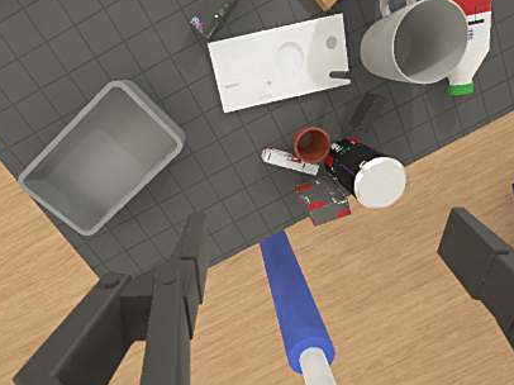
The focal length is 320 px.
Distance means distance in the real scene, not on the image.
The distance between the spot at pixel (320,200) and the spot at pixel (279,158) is 8.2 cm.
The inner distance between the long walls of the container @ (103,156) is 10.5 cm.
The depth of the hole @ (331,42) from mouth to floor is 0.8 cm.
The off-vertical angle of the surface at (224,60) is 90 deg.
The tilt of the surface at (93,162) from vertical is 90 deg.
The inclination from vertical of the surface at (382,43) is 3 deg.
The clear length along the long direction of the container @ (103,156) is 18.2 cm.
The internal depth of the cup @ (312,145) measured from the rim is 4.7 cm.
